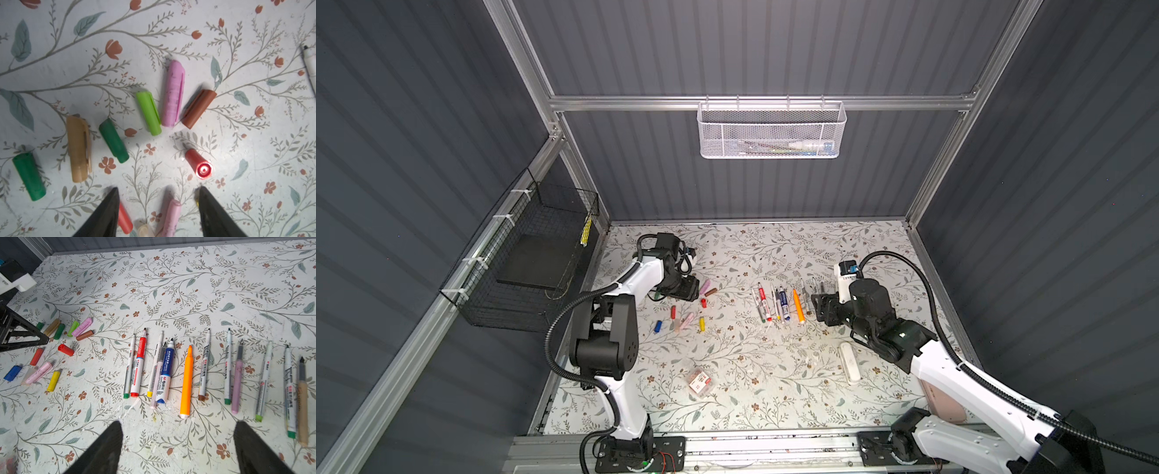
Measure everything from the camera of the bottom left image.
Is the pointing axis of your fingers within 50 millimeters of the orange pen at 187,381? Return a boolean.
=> False
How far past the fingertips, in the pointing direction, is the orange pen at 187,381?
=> 15.3 centimeters.
